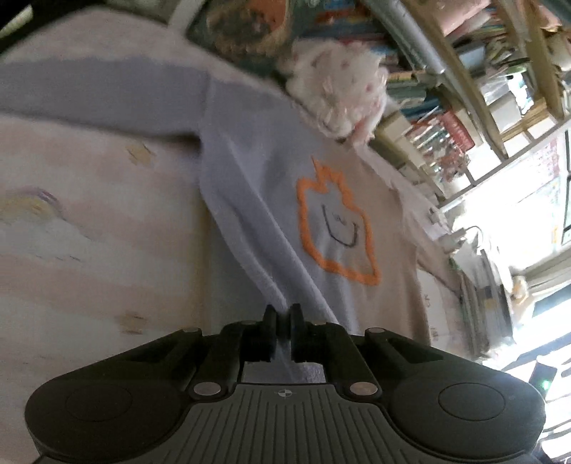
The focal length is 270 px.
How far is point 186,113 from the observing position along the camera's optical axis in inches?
9.85

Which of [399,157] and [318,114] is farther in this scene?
[399,157]

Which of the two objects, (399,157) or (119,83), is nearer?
(119,83)

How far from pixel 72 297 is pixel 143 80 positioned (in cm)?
25.6

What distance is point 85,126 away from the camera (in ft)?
0.557

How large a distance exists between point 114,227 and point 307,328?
0.489ft

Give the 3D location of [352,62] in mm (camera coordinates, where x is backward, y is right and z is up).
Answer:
(-379, 117, 325)

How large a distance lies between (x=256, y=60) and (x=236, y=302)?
395 mm

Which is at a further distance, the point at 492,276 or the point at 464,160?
the point at 464,160

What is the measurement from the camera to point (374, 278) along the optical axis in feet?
1.065

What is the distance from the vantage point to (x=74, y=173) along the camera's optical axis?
15.1 centimetres

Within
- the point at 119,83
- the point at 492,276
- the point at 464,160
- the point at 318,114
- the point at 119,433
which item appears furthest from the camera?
the point at 464,160

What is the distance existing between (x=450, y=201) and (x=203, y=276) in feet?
2.920

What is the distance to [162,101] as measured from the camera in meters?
0.241

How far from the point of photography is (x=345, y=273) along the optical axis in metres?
0.290

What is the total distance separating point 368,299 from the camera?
29.7cm

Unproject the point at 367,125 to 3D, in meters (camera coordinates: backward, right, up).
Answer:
(-0.474, 0.161, 0.240)

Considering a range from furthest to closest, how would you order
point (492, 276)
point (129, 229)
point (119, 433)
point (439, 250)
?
point (439, 250) > point (492, 276) > point (129, 229) > point (119, 433)

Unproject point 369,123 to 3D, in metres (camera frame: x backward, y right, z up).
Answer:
(-0.471, 0.165, 0.243)

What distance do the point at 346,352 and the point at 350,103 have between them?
1.549 ft

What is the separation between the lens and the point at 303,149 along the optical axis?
352 millimetres

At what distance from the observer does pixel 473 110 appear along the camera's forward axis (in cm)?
58.3

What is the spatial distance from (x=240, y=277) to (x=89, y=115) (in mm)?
209
